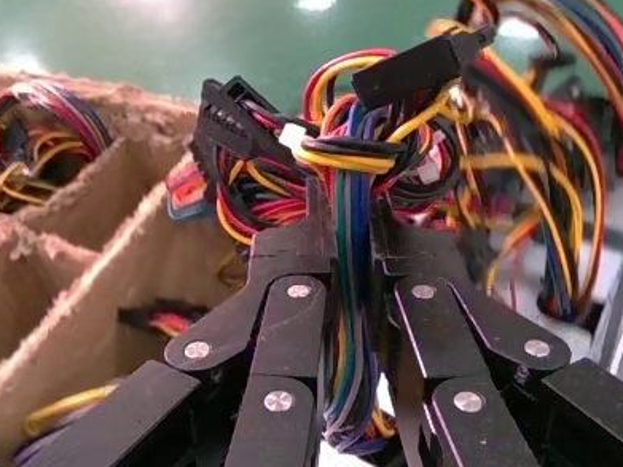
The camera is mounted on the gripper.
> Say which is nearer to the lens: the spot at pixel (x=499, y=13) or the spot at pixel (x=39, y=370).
the spot at pixel (x=39, y=370)
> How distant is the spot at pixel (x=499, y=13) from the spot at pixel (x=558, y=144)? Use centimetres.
~12.6 cm
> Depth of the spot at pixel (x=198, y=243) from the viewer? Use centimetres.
~38.6 cm
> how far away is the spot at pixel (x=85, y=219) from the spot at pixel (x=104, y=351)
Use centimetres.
~10.9 cm
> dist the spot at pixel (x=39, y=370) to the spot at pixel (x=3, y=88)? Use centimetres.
~24.2 cm
